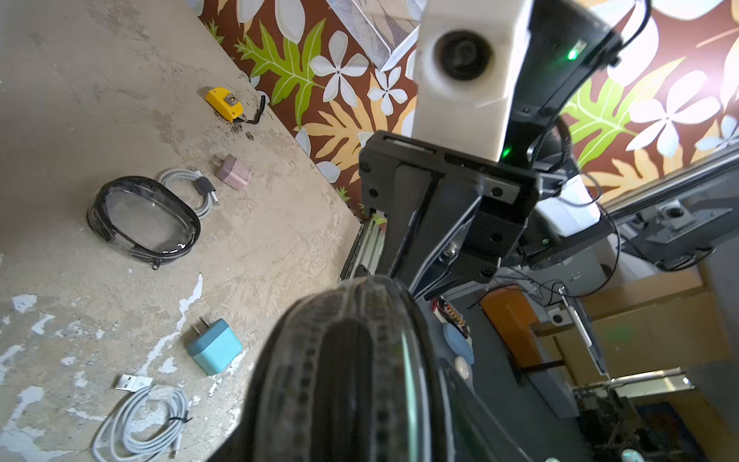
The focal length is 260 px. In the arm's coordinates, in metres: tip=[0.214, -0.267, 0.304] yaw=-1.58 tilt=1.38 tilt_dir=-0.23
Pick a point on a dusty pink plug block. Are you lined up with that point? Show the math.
Dusty pink plug block: pixel (234, 174)
Where the gripper would land if lowered vertically: (123, 459)
Offset right in the image ≈ -0.048 m, after correcting for the viewing angle (in raw pixels, the point is right of the landing spot)
Offset up in the image ≈ 0.342 m
Image right, in the arm's axes = (cos(yaw), sin(yaw)) = (cos(-1.58), sin(-1.58)) = (-0.009, -1.000)
Image up, in the arm's axes = (-sin(yaw), cos(yaw)) = (1.000, -0.009)
Move = offset right * image right + offset up * image up = -0.048 * (-0.009, -1.000) + 0.342 * (1.000, -0.009) = (0.342, 0.045) m
New position = tip + move = (0.214, -0.267) + (0.342, 0.045) = (0.556, -0.222) m
Length of the move = sqrt(0.342^2 + 0.045^2) = 0.345 m
Lined up (within 0.02 m)? 0.345 >= 0.02, so no
